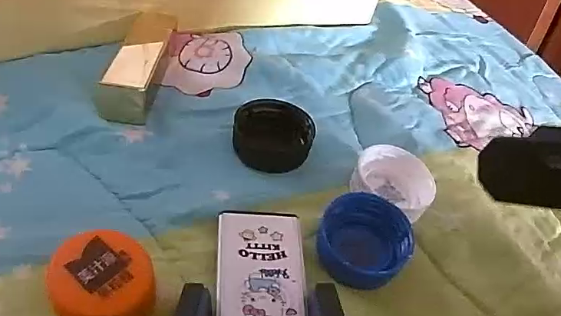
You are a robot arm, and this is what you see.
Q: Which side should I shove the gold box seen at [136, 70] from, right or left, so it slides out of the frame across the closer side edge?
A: Right
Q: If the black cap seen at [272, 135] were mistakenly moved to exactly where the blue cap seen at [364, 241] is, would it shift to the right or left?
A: Right
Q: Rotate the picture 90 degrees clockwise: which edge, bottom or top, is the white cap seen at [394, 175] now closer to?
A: Bottom
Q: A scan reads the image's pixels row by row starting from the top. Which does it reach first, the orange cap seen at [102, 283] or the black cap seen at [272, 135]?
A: The black cap
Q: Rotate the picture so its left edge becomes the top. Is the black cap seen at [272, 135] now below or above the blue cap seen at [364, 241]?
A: Above
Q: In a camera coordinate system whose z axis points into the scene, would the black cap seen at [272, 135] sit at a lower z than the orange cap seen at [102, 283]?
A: No
